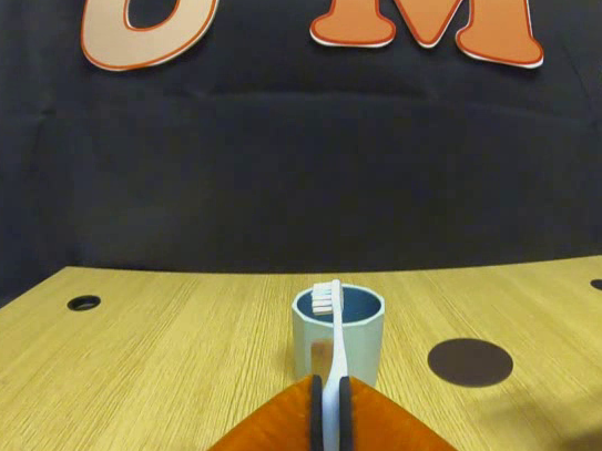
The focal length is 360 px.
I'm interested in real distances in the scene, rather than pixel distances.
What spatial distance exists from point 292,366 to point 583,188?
60.5 cm

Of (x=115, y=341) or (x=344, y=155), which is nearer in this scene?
(x=115, y=341)

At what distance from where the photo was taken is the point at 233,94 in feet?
1.550

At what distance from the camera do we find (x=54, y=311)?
44.2cm

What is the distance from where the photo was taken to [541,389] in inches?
10.14

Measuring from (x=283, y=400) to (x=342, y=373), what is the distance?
0.102 ft

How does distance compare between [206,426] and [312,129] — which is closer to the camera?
[206,426]

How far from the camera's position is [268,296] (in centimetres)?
50.9

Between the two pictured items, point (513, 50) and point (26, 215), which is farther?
point (26, 215)

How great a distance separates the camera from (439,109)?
1.526 feet

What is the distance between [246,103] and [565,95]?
1.707 feet

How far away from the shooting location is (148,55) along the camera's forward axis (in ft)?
1.472

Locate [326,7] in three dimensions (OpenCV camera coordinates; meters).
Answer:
(0.030, -0.348, 0.409)

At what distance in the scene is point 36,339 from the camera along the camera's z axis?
0.363m

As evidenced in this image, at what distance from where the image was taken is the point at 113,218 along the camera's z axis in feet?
1.836

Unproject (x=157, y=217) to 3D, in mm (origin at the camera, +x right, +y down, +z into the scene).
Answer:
(-238, -14, 556)

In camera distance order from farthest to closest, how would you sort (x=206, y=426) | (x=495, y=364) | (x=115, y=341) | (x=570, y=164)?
(x=570, y=164) → (x=115, y=341) → (x=495, y=364) → (x=206, y=426)

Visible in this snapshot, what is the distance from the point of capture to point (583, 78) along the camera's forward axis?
1.345 ft

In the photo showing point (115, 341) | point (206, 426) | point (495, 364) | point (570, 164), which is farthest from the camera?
point (570, 164)

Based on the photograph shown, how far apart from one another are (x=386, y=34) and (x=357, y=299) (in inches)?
15.67

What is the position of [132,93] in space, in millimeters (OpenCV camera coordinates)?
(-266, -232, 475)

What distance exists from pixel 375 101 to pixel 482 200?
248mm

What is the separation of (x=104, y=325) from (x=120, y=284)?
0.138 metres
